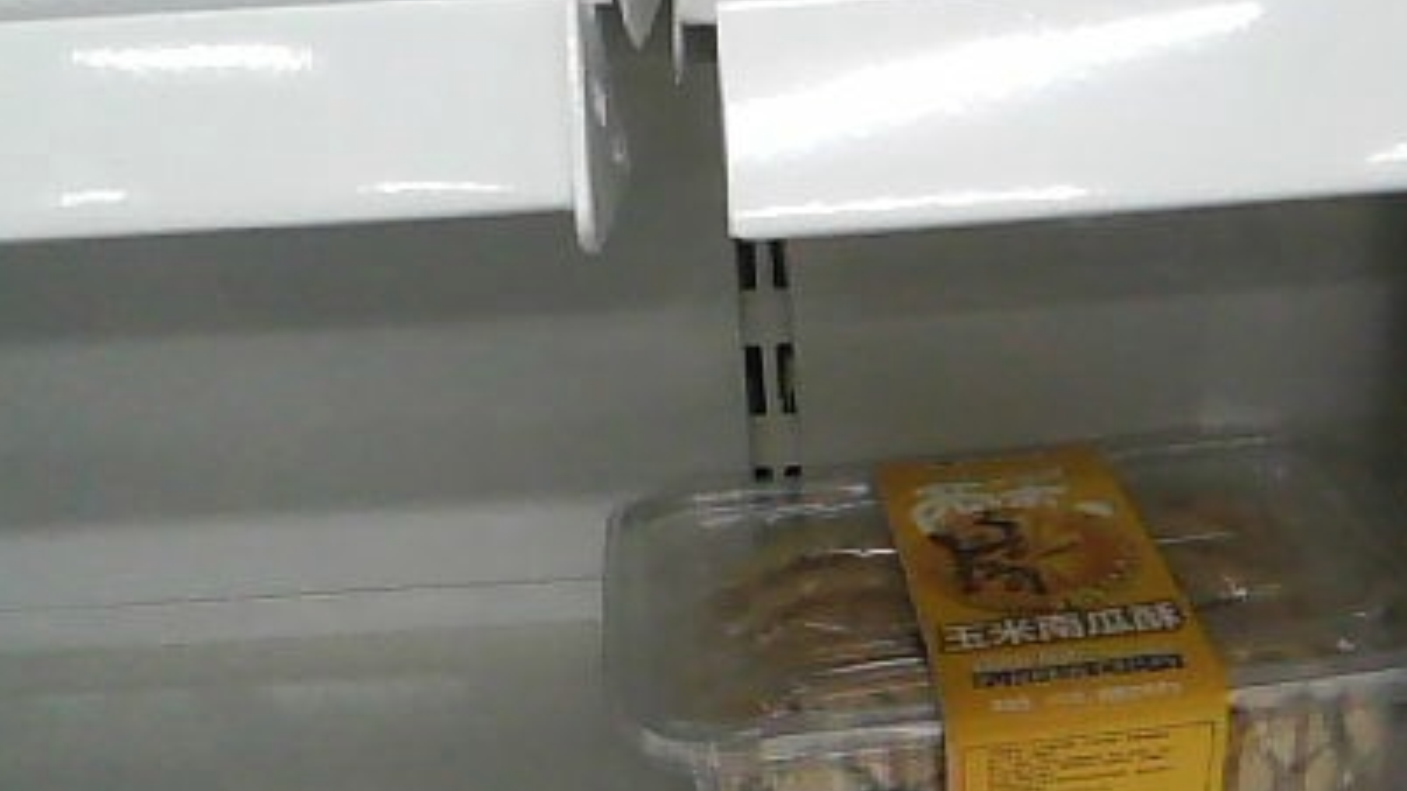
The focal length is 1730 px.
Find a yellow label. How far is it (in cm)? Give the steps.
Position in the image: (1079, 670)
Edge pixels: (944, 709), (1211, 651)
Apparent size = √((1211 - 944)² + (709 - 651)²) = 273 px
Real size ≈ 7.1 cm
Depth = focal length × real size / apparent size = 1730 × 7.1 / 273 = 45.0 cm
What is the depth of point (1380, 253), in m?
0.60
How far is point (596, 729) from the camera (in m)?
0.60
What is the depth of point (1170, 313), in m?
0.61
